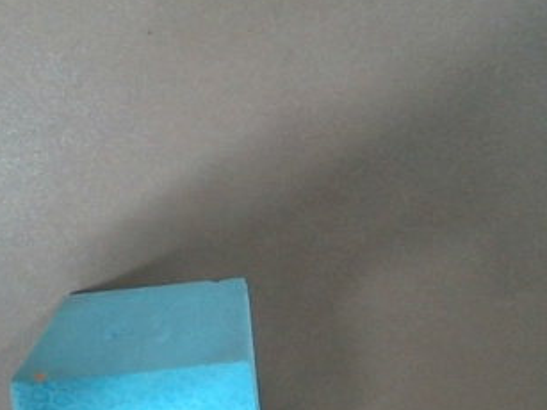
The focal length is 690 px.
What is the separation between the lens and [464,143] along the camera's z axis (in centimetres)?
21.5

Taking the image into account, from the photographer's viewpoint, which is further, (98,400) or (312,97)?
(312,97)

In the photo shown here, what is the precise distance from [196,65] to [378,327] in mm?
101

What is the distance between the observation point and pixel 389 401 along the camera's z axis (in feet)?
0.763

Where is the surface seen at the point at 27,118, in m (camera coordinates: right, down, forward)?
(-0.076, -0.027, 0.207)

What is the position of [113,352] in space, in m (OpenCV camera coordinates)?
(-0.041, 0.038, 0.174)

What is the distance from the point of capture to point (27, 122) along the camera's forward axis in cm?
20.7

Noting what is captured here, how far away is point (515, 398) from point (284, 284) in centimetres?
8.6

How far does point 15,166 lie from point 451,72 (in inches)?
5.35

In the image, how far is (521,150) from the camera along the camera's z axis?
0.216 meters

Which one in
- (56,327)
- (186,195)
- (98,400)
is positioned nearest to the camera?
(98,400)

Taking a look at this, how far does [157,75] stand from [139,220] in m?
0.045

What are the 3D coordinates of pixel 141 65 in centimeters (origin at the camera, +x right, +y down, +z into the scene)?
(-4.0, -4.2, 20.5)

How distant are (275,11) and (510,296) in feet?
0.380

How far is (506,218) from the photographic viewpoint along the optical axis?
0.724 feet

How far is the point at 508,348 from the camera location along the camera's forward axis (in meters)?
0.230

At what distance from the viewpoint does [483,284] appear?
0.225 m

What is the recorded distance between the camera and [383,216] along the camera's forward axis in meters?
0.219

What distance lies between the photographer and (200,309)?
0.198m

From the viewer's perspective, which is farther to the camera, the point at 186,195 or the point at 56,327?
the point at 186,195

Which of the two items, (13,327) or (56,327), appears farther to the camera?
(13,327)

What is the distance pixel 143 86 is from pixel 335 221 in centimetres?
7.2

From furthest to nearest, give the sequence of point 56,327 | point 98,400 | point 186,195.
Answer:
point 186,195 > point 56,327 > point 98,400
